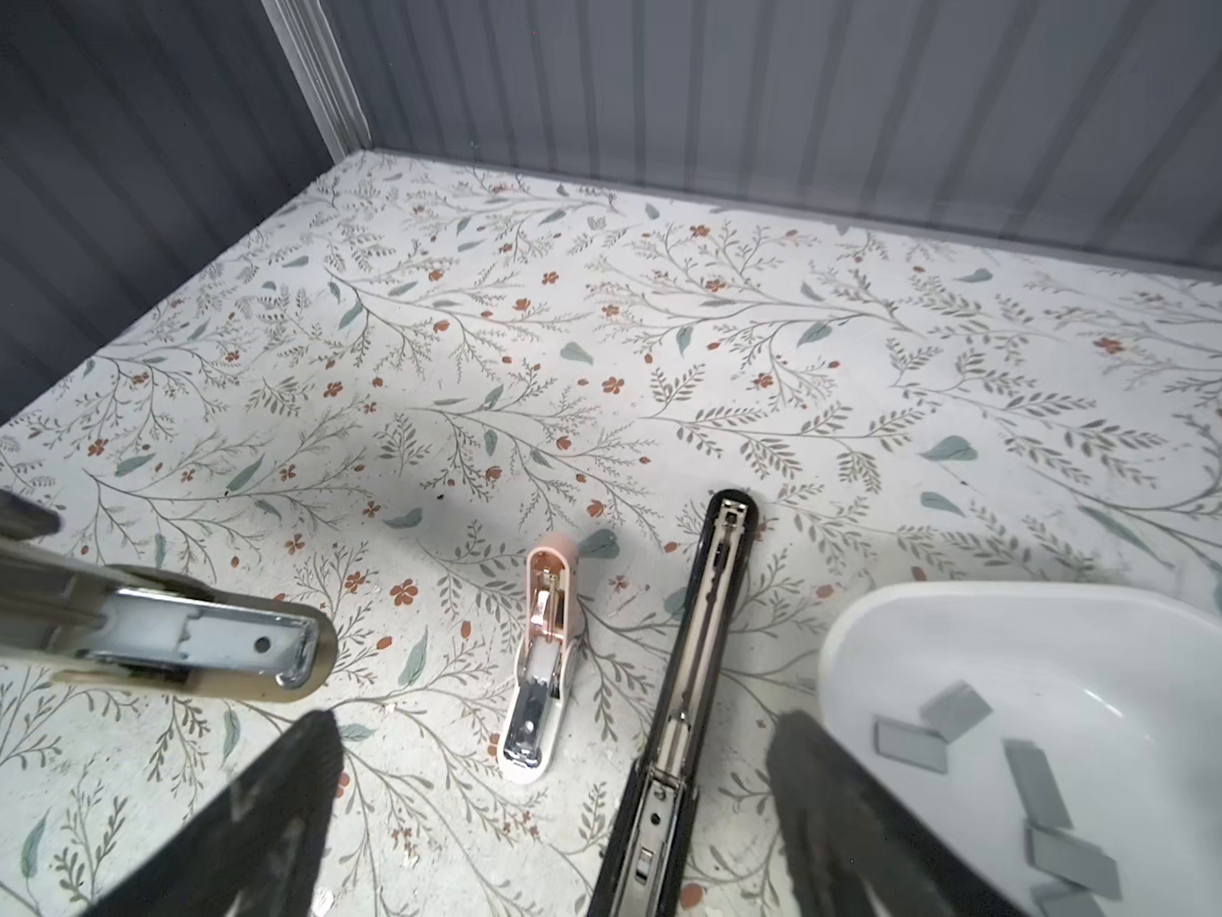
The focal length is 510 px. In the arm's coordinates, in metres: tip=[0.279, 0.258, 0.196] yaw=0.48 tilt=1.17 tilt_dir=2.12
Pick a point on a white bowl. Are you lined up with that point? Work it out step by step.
White bowl: at (1129, 733)
Where the gripper would land, going straight down: (608, 835)
Offset right in the picture ≈ 0.226 m
Offset up in the picture ≈ 0.030 m
Picture right, in the arm's axes = (cos(yaw), sin(yaw)) = (cos(0.48), sin(0.48)) = (0.887, 0.462)
Picture up, in the arm's axes = (-sin(yaw), cos(yaw)) = (-0.462, 0.887)
Move = offset right × picture right + offset up × picture up = 0.226 × (0.887, 0.462) + 0.030 × (-0.462, 0.887) = (0.187, 0.131) m
Goal = tip + move = (0.279, 0.258) + (0.187, 0.131) = (0.466, 0.389) m
Length of the move = √(0.187² + 0.131²) = 0.228 m
Lined up (within 0.02 m)? 0.228 ≥ 0.02, so no
